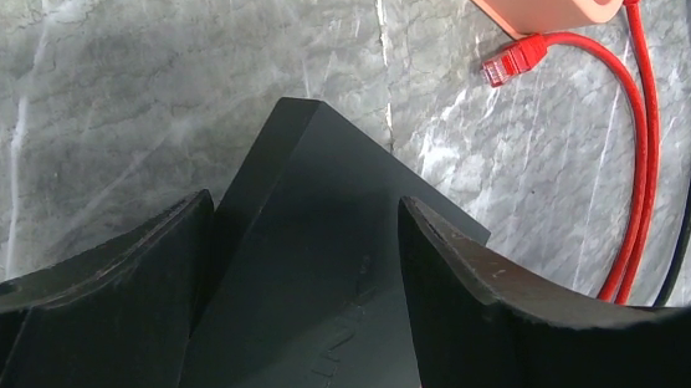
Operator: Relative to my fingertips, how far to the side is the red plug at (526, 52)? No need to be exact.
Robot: right: 0.09 meters
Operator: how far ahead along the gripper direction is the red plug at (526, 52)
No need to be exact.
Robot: around 0.09 meters
